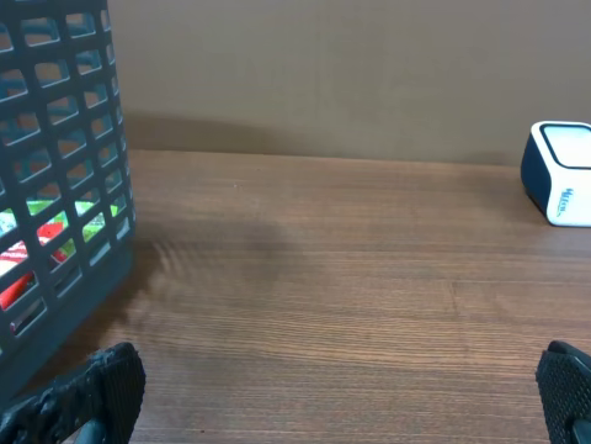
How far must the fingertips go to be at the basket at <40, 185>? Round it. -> My estimate: 0.24 m.
